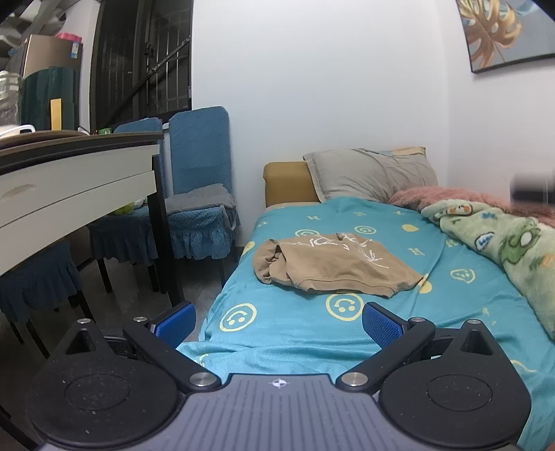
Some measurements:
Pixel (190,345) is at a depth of 394 mm.
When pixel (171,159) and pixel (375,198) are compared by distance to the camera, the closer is pixel (375,198).
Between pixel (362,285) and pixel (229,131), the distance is 1218 mm.
